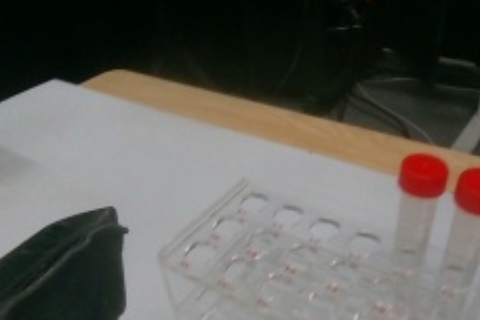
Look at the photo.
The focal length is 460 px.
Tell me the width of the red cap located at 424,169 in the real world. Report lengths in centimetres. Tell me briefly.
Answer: Best guess: 1.9 cm.
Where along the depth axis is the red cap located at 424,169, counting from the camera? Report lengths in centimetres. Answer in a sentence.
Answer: Its depth is about 19.5 cm.
